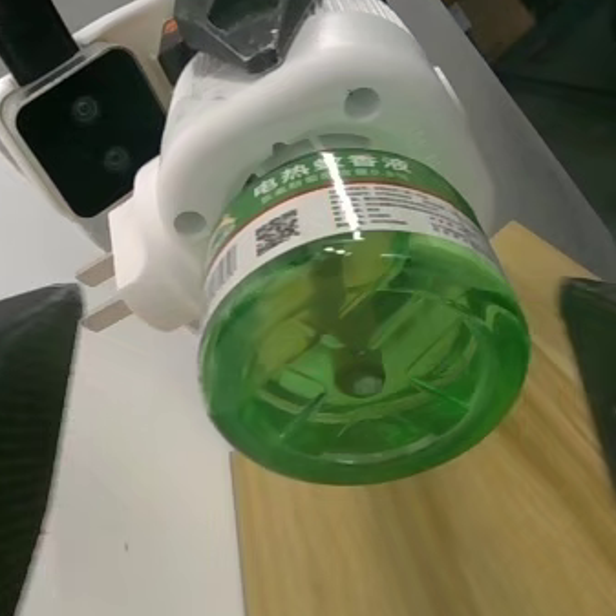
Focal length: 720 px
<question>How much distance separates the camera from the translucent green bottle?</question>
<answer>10.2 centimetres</answer>
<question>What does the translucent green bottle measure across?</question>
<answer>4.3 centimetres</answer>
